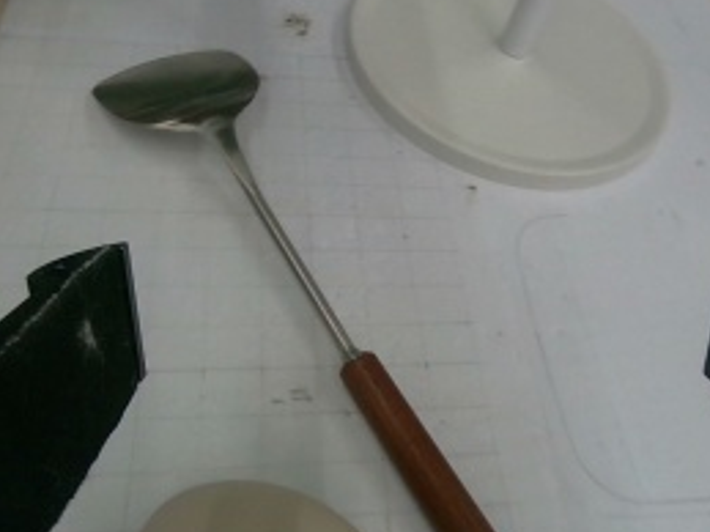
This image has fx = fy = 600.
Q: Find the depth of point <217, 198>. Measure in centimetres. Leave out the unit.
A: 29.1
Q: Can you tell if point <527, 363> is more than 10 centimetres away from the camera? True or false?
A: True
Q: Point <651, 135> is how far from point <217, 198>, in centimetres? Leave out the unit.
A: 25.3
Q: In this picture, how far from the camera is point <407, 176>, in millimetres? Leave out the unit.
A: 316
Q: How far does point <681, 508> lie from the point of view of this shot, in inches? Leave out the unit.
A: 9.7
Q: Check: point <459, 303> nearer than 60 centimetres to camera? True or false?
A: True
